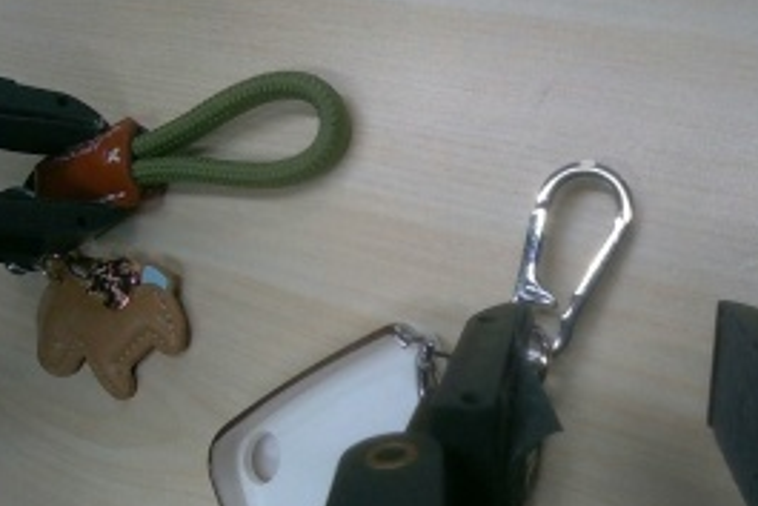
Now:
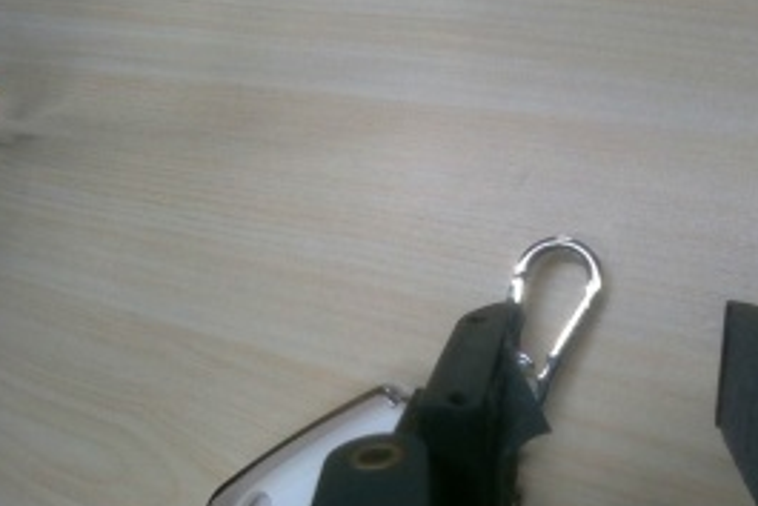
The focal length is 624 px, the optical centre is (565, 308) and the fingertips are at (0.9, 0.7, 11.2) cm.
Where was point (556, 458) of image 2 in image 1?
[580, 403]
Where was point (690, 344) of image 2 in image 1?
[728, 284]
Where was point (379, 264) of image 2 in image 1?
[384, 190]
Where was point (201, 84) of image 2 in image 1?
out of view
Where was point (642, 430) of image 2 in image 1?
[671, 375]
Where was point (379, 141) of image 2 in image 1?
[380, 49]
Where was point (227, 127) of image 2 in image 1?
[208, 30]
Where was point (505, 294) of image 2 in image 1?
[525, 226]
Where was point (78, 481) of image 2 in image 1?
[76, 416]
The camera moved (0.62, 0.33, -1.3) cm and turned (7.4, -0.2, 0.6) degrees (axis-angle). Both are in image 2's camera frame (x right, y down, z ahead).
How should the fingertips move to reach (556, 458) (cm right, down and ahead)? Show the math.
Match in image 1: (580, 403)
Lens distortion: small
Without the rotation = (580, 403) rotated by (-7.4, 0.2, -0.6) degrees = (584, 487)
Disparity in y = 487 − 458 = 29 px
Pixels from centre = 487 − 308 = 179 px
Depth = (focal length × move down − pixels from centre × move ahead) / disparity = (624 × 0.33 − 179 × (-1.3)) / 29 = (205.92 − (-232.7)) / 29 = 438.62 / 29 = 15.1 cm
Right of the camera = (x − centre x) × depth / focal length = (556 − 565) × 15.1 / 624 = -0.2 cm
Down from the camera = (y − centre y) × depth / focal length = (458 − 308) × 15.1 / 624 = 3.6 cm
From the fingertips = (right, down, depth) − fingertips = (-0.2, 3.6, 15.1) − (0.9, 0.7, 11.2) = (-1.1, 2.9, 3.9) cm
Between the fingers? no
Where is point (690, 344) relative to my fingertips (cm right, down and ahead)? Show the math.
Match in image 1: (728, 284)
Lens distortion: small
Without the rotation = (728, 284) rotated by (-7.4, 0.2, -0.6) degrees = (731, 363)
Disparity in x = 731 − 690 = 41 px
Pixels from centre = 731 − 565 = 166 px
Depth = (focal length × move right − pixels from centre × move ahead) / disparity = (624 × 0.62 − 166 × (-1.3)) / 41 = (386.88 − (-215.8)) / 41 = 602.68 / 41 = 14.7 cm
Right of the camera = (x − centre x) × depth / focal length = (690 − 565) × 14.7 / 624 = 2.9 cm
Down from the camera = (y − centre y) × depth / focal length = (344 − 308) × 14.7 / 624 = 0.8 cm
From the fingertips = (right, down, depth) − fingertips = (2.9, 0.8, 14.7) − (0.9, 0.7, 11.2) = (2.0, 0.1, 3.5) cm
Between the fingers? no
